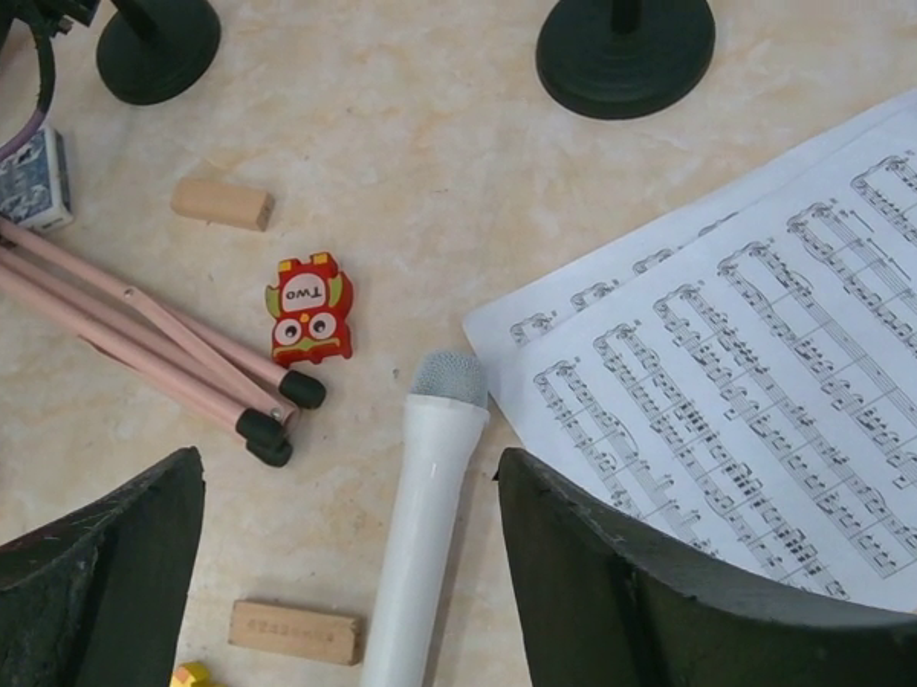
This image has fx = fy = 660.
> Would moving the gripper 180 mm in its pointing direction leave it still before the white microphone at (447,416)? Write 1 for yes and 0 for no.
0
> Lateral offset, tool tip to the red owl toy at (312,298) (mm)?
Left by 31 mm.
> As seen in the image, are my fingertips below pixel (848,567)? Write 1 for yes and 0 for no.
0.
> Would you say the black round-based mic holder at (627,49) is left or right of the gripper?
Right.
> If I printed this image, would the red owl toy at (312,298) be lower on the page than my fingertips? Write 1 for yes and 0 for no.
0.
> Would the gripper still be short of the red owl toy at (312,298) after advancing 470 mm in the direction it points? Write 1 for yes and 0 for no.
0
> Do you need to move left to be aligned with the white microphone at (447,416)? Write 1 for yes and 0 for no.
0
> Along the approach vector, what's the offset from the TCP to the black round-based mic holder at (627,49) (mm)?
~346 mm.
